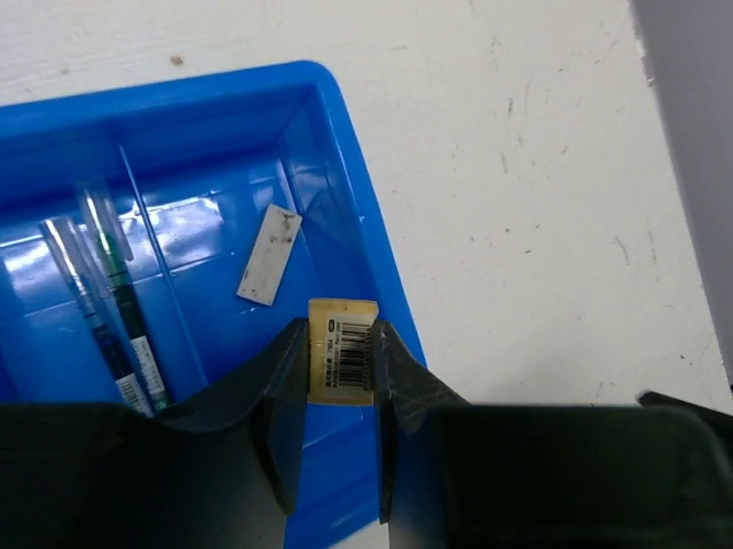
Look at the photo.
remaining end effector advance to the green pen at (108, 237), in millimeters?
77

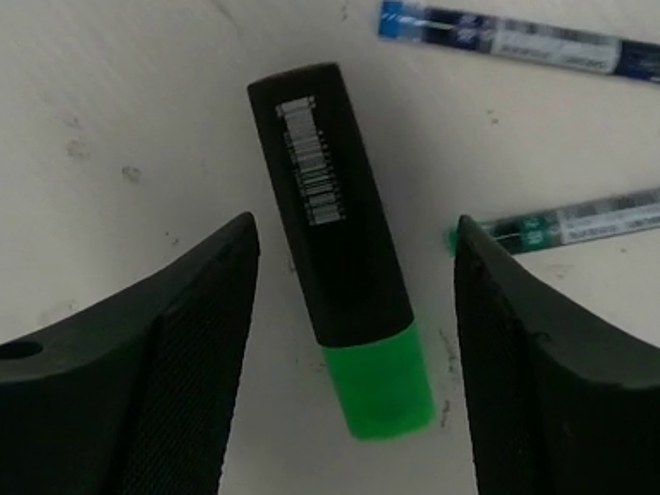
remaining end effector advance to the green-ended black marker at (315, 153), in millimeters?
24

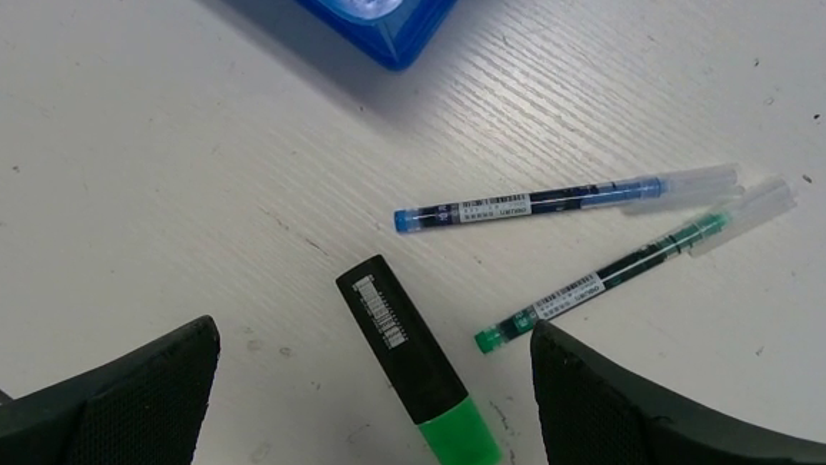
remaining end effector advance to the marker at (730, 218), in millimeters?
81

